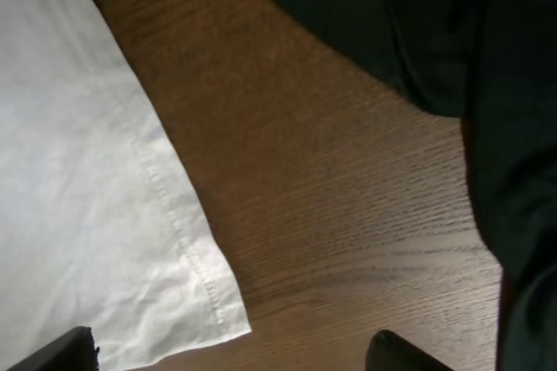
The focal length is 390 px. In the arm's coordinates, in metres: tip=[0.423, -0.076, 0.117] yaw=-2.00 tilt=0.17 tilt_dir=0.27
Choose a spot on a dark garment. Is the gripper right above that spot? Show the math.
Dark garment: pixel (499, 59)
Spot straight below the gripper: (257, 205)
Error right in the image ≈ 0.106 m
Error up in the image ≈ 0.076 m
Image right, in the arm's axes = (cos(yaw), sin(yaw)) = (cos(-2.00), sin(-2.00)) = (-0.416, -0.909)
Image up, in the arm's axes = (-sin(yaw), cos(yaw)) = (0.909, -0.416)
Move = error right × image right + error up × image up = 0.106 × (-0.416, -0.909) + 0.076 × (0.909, -0.416) = (0.025, -0.128) m
New position = tip + move = (0.423, -0.076) + (0.025, -0.128) = (0.448, -0.204) m
Length of the move = √(0.025² + (-0.128)²) = 0.130 m
Lined up (within 0.02 m)? 0.130 ≥ 0.02, so no
